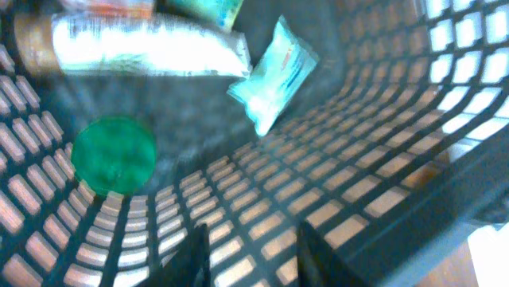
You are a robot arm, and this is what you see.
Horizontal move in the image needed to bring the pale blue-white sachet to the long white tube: left.
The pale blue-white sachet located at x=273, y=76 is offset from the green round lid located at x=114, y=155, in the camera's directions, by 153 millimetres to the right, 94 millimetres up and 79 millimetres forward.
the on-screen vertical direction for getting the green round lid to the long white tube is up
